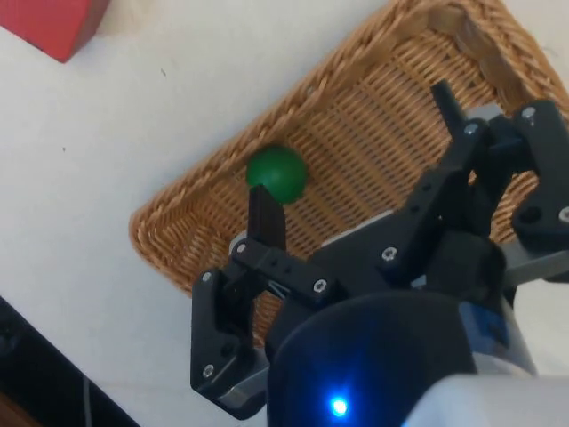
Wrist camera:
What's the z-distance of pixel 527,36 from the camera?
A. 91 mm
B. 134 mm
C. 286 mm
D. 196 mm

C.

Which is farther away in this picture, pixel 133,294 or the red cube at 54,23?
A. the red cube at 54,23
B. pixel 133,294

B.

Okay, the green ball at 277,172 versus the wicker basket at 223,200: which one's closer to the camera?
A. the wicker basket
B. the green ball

B.

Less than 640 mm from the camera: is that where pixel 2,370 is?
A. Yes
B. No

B.

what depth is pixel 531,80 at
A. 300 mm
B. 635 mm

A.

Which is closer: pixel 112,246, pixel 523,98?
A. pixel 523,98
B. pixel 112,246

A.

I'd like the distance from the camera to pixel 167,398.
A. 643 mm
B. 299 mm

A.

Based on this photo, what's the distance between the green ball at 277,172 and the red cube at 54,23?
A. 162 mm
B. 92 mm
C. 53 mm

A.

